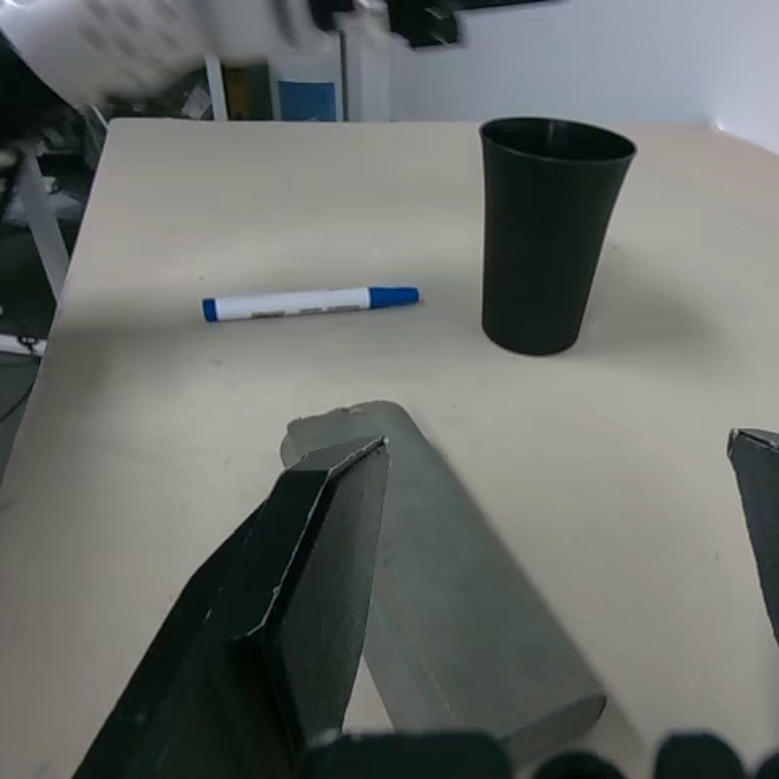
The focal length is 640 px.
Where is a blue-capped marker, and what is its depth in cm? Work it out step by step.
Pixel: (328, 301)
Edges: (204, 311), (419, 294)
Span in the image = sqrt((419 - 204)**2 + (311 - 294)**2) = 216 px
True span ~ 12.3 cm
Depth = focal length * true span / span in the image = 640 * 12.3 / 216 = 36.4 cm
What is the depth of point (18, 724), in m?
0.184
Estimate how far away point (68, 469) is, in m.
0.262
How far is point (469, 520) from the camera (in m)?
0.233
